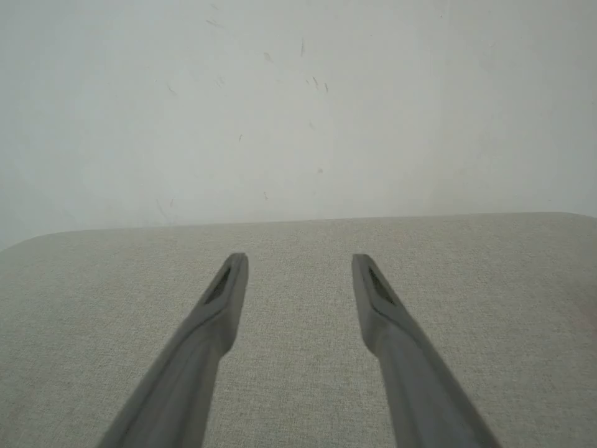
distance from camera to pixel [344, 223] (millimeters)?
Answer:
464 mm
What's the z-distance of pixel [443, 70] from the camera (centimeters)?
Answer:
49.0 cm
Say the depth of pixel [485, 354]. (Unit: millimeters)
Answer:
234 mm
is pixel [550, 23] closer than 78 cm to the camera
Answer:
yes
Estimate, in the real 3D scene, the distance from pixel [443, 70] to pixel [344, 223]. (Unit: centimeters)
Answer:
30.0 cm
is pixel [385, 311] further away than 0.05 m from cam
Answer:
yes
